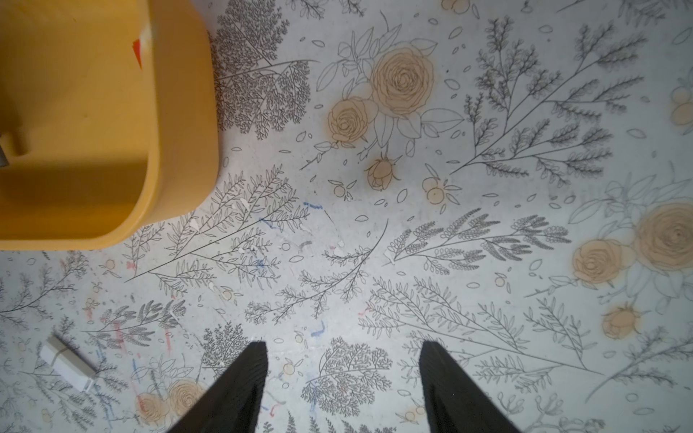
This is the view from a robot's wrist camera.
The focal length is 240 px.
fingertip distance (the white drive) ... 28.0 cm
